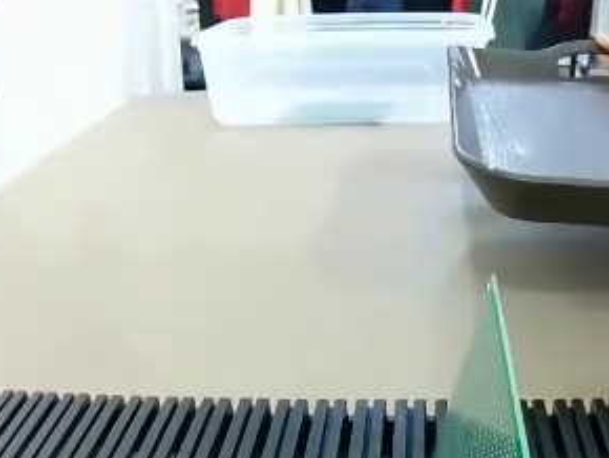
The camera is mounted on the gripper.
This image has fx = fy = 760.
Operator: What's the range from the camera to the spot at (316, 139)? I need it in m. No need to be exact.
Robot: about 0.77m
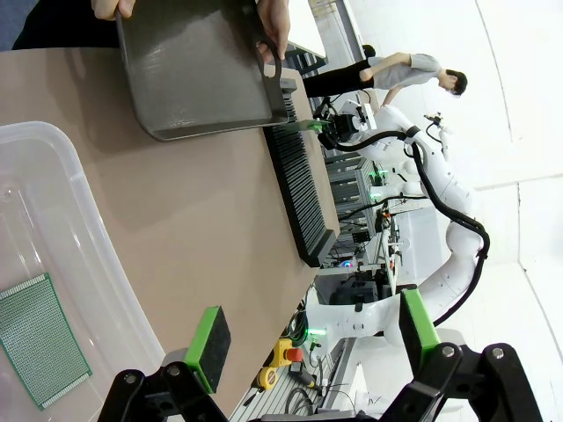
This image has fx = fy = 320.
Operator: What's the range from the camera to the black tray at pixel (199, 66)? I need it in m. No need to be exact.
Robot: about 0.44m
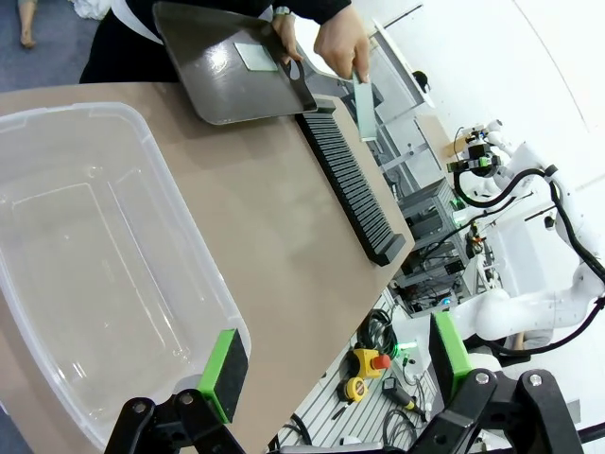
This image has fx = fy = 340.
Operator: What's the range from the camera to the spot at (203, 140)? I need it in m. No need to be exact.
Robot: about 0.57m
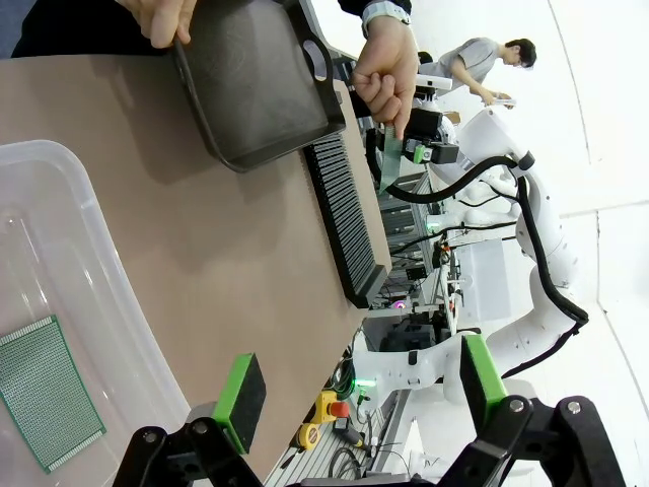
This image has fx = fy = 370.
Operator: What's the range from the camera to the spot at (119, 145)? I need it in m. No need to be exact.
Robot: about 0.34m
